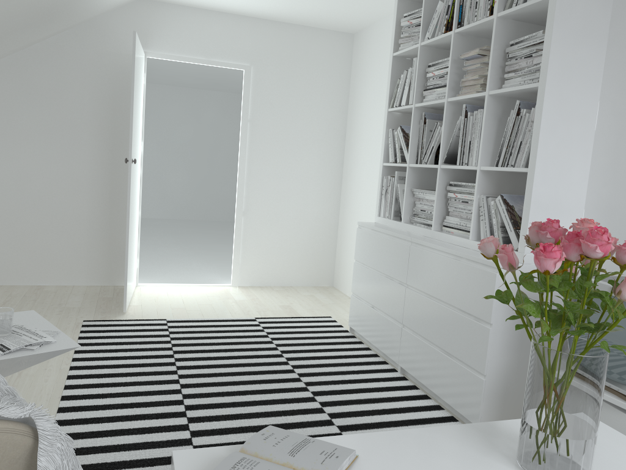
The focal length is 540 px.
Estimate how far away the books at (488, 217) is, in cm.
276.3
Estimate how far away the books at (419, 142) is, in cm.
349.2
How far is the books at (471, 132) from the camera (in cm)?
299.3
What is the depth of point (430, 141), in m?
3.462
